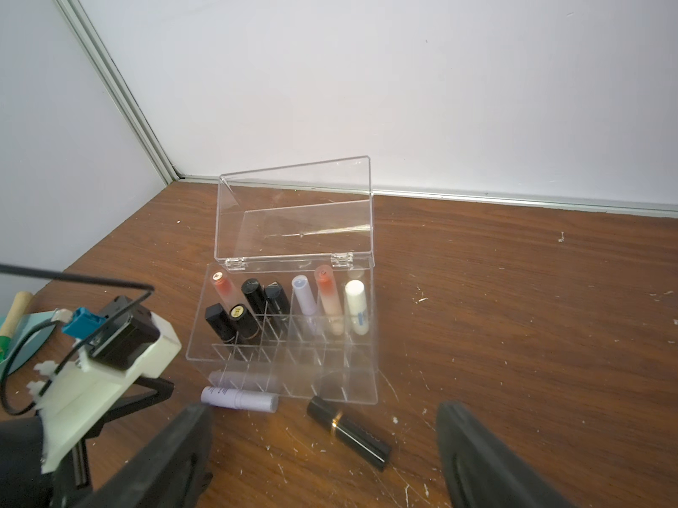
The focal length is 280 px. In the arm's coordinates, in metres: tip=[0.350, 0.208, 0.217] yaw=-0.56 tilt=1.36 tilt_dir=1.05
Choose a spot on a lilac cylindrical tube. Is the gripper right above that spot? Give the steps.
Lilac cylindrical tube: at (240, 399)
Spot straight below the gripper: below the image
Error right in the image ≈ -0.111 m
Error up in the image ≈ 0.098 m
Image right, in the arm's axes = (cos(yaw), sin(yaw)) = (cos(-0.56), sin(-0.56)) = (0.847, -0.531)
Image up, in the arm's axes = (-sin(yaw), cos(yaw)) = (0.531, 0.847)
Move = error right × image right + error up × image up = -0.111 × (0.847, -0.531) + 0.098 × (0.531, 0.847) = (-0.042, 0.142) m
Goal = tip + move = (0.350, 0.208) + (-0.042, 0.142) = (0.308, 0.350) m
Length of the move = √((-0.042)² + 0.142²) = 0.148 m
Lined up (within 0.02 m)? 0.148 ≥ 0.02, so no
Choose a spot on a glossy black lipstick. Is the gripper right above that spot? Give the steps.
Glossy black lipstick: at (348, 429)
Spot straight below the gripper: below the image
Error right in the image ≈ -0.001 m
Error up in the image ≈ 0.064 m
Image right, in the arm's axes = (cos(yaw), sin(yaw)) = (cos(-0.56), sin(-0.56)) = (0.847, -0.531)
Image up, in the arm's axes = (-sin(yaw), cos(yaw)) = (0.531, 0.847)
Move = error right × image right + error up × image up = -0.001 × (0.847, -0.531) + 0.064 × (0.531, 0.847) = (0.033, 0.055) m
Goal = tip + move = (0.350, 0.208) + (0.033, 0.055) = (0.383, 0.263) m
Length of the move = √(0.033² + 0.055²) = 0.064 m
Lined up (within 0.02 m)? 0.064 ≥ 0.02, so no
